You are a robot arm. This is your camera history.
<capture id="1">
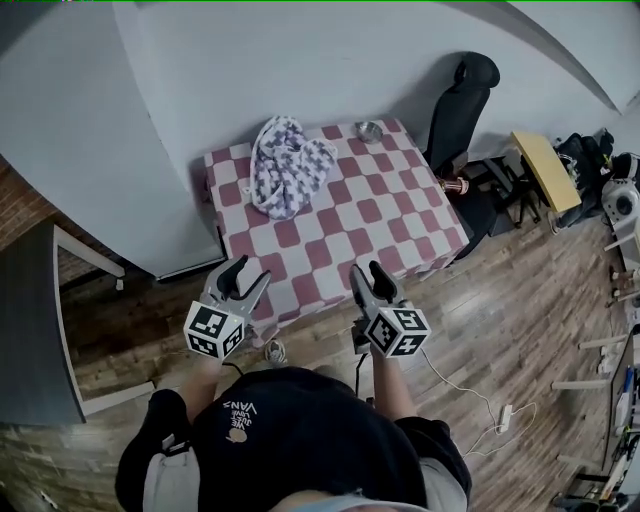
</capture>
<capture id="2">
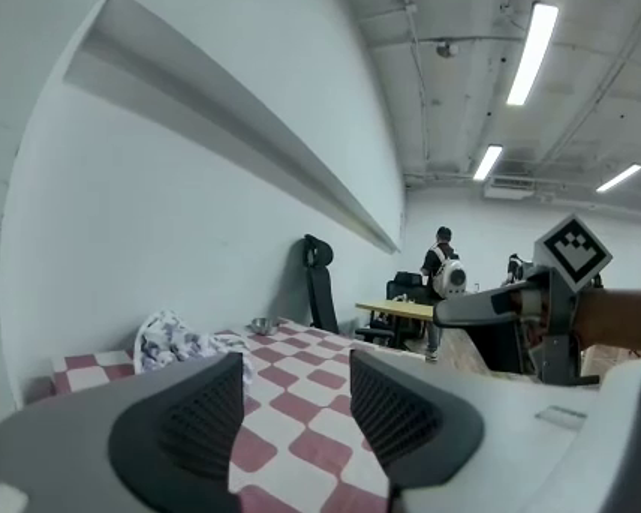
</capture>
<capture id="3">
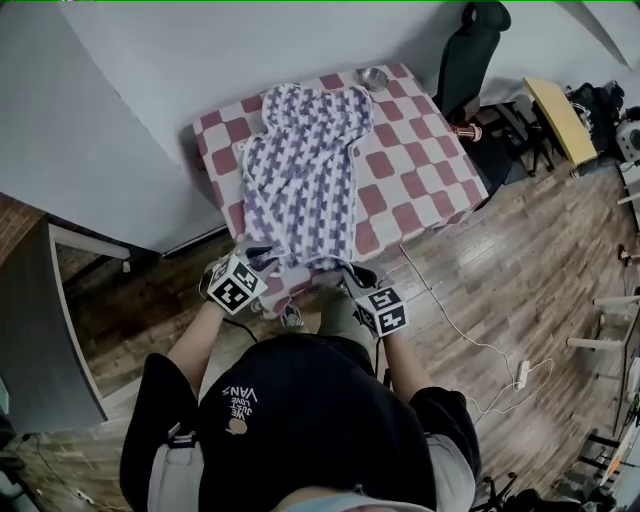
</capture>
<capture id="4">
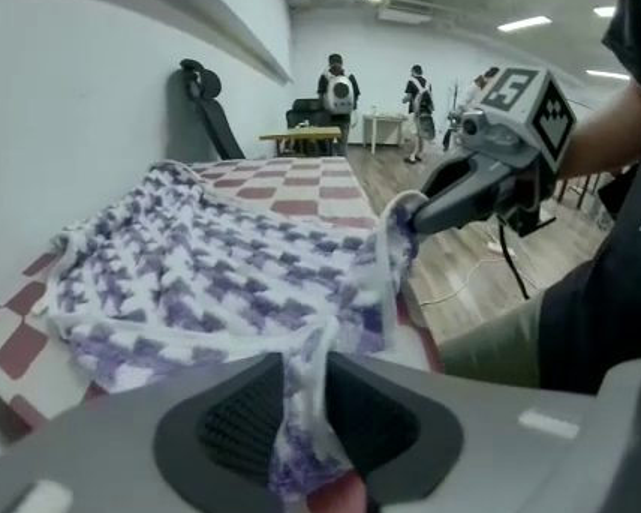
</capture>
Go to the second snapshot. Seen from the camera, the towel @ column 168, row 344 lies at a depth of 37.1 cm.
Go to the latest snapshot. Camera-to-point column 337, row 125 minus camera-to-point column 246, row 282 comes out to 212.2 cm.
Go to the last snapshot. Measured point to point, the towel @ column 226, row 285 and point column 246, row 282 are 2.0 cm apart.
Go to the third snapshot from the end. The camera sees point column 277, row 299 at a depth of 100.7 cm.
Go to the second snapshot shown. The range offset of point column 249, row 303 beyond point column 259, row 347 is 24.7 cm.
